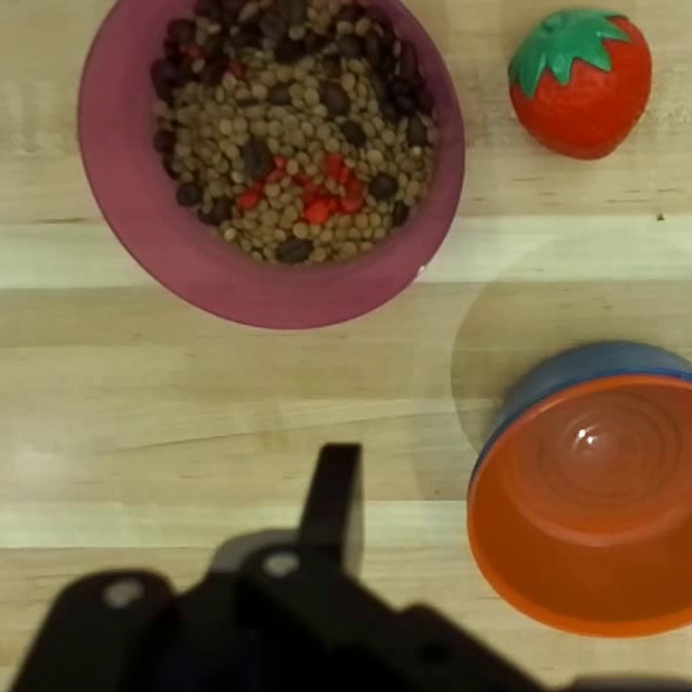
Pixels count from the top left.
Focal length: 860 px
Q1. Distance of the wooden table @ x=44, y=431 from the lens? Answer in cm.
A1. 37.5 centimeters or so.

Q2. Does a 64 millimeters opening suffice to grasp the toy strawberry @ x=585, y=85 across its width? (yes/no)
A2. yes

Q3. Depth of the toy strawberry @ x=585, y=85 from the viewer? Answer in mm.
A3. It's about 259 millimeters away.

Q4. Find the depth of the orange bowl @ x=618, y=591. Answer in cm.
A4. Depth: 35.6 centimeters.

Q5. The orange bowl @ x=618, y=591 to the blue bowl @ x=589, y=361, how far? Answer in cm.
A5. About 10.3 centimeters, straight-line.

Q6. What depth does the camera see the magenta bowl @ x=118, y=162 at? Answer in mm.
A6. It's about 282 millimeters away.

